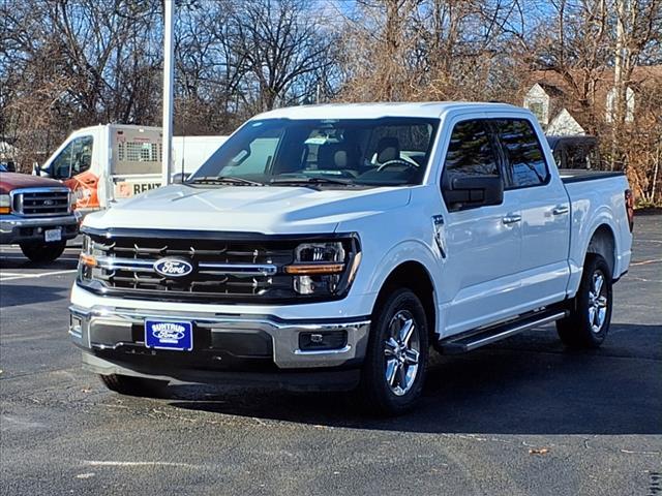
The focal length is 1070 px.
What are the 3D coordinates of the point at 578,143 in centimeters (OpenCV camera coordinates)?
(730, -309, 3166)

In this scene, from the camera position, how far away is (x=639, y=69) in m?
33.0

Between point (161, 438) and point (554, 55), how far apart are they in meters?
29.1

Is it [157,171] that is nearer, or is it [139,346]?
[139,346]

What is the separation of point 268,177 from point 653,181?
95.4 feet

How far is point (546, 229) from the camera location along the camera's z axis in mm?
8352

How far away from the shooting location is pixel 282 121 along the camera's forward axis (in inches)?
321

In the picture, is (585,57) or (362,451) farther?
(585,57)

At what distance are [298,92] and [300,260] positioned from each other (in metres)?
50.5

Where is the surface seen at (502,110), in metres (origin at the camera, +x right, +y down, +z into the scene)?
(1.34, -1.08, 8.42)

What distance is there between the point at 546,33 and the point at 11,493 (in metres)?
30.3

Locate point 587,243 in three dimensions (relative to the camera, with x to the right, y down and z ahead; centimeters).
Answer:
(217, -4, 909)

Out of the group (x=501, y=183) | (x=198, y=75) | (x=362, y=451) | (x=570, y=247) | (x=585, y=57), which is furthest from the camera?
(x=198, y=75)

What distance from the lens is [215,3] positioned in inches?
2040

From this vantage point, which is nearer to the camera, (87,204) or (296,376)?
(296,376)

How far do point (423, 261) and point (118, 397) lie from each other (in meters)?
2.28

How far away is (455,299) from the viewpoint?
23.6 ft

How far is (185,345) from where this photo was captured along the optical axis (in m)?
6.09

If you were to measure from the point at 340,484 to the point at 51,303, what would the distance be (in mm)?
7443

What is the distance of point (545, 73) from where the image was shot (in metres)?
33.4

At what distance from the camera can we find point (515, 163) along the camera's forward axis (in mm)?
8320

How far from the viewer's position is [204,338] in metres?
6.05

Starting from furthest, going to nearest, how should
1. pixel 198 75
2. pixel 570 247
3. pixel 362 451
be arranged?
pixel 198 75, pixel 570 247, pixel 362 451
